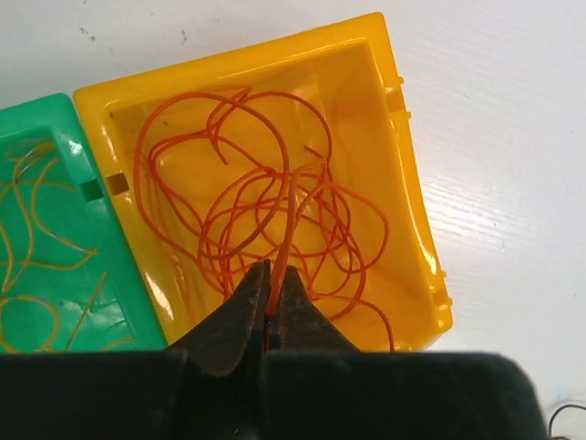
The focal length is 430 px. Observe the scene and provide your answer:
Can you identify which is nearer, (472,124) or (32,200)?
(32,200)

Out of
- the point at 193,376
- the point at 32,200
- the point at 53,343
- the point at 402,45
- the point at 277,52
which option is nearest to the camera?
the point at 193,376

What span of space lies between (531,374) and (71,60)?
13.88 inches

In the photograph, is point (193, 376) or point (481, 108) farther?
point (481, 108)

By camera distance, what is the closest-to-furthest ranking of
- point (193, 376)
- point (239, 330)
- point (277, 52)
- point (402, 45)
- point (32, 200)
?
point (193, 376), point (239, 330), point (277, 52), point (32, 200), point (402, 45)

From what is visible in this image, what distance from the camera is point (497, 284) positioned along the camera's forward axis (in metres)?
0.290

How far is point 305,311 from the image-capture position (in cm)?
9.8

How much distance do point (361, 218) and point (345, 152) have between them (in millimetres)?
37

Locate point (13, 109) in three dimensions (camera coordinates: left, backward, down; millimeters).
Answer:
(95, -146, -38)

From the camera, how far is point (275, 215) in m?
0.246

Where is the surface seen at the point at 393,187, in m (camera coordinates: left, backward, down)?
(-0.043, -0.185, -0.014)

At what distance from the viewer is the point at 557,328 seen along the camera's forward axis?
0.306 meters

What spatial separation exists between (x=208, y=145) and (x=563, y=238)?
244 millimetres

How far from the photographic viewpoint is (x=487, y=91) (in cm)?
26.6

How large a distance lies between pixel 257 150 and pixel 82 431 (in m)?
0.215

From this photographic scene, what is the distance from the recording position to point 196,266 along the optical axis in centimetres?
23.5

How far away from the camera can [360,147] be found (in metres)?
0.209

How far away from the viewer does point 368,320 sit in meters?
0.258

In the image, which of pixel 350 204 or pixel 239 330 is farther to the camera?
pixel 350 204

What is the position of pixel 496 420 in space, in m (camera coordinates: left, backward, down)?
(-0.014, -0.030, 0.014)

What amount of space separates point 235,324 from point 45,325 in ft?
0.594

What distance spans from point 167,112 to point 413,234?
13.5 centimetres

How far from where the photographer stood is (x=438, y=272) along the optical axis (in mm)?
193
